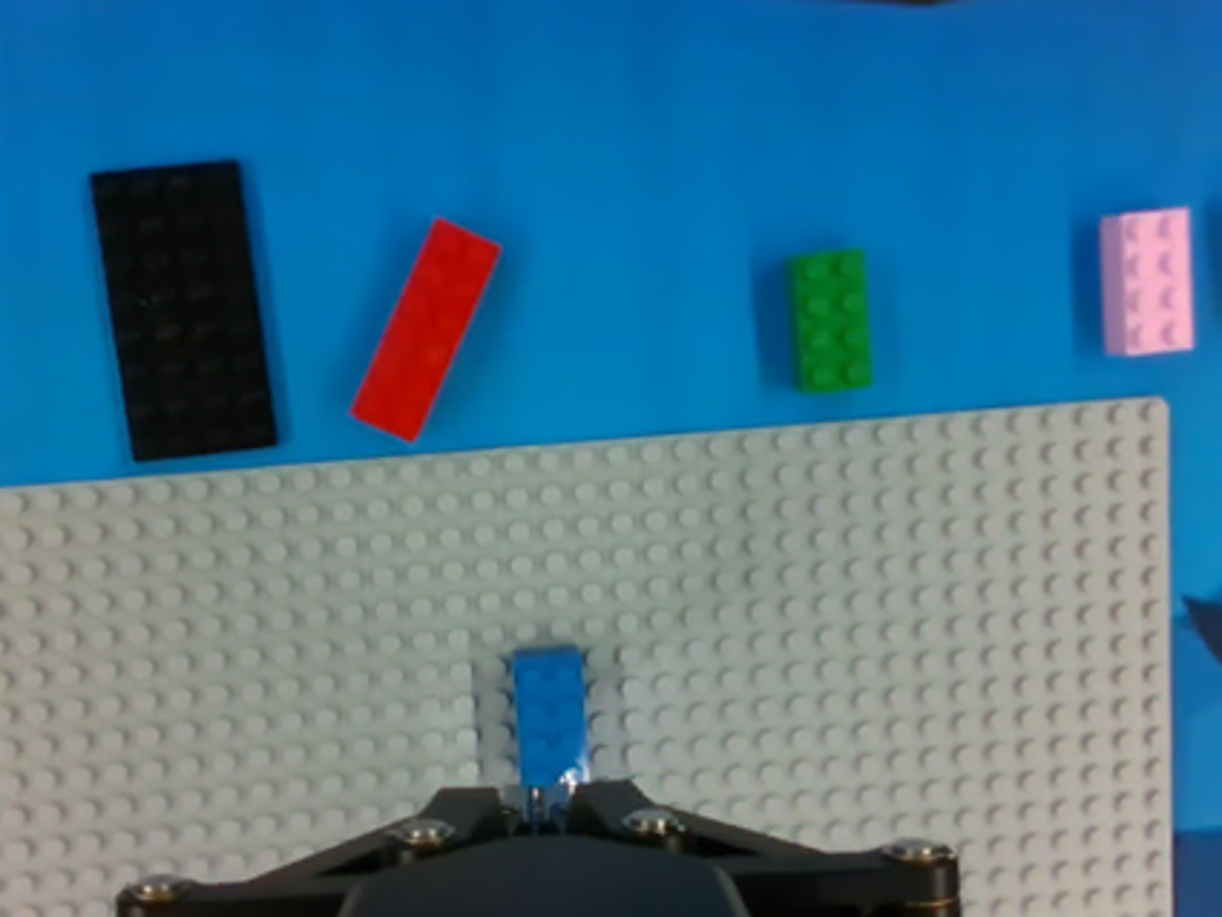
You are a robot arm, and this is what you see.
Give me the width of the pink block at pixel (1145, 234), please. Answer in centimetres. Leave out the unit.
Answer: 2.0
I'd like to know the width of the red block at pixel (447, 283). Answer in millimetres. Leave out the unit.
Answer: 16
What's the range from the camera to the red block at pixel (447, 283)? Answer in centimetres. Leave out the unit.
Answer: 28.6
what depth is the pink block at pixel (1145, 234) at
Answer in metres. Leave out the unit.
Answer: 0.298
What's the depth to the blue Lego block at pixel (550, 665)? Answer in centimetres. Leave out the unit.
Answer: 29.8
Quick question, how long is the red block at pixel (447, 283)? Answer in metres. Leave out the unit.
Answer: 0.048
